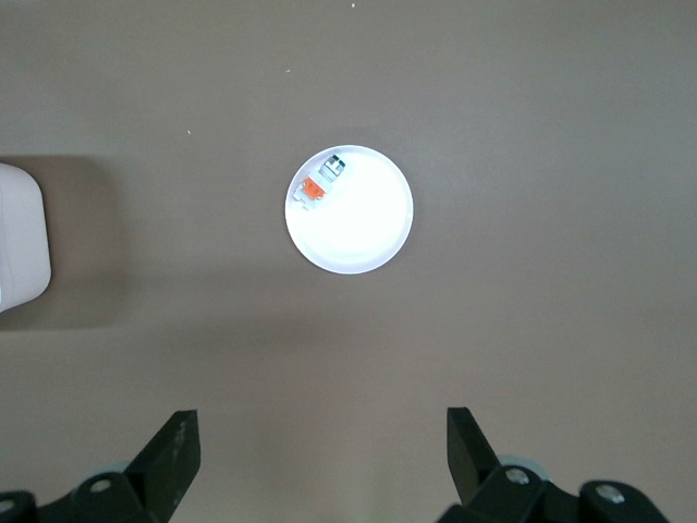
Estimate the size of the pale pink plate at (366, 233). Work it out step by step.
Actual size ≈ 18.7 cm
Edge pixels: (349, 145), (349, 275)
Apparent size = 275 - 145 = 130 px
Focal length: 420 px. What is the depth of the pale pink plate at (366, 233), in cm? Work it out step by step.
Distance from the camera = focal length · actual size / apparent size = 420 · 18.7 / 130 = 60.4 cm
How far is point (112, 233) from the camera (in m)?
0.62
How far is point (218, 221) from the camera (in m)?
0.62
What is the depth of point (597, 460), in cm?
68.3
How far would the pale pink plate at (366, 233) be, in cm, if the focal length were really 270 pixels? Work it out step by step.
Distance from the camera = focal length · actual size / apparent size = 270 · 18.7 / 130 = 38.8 cm
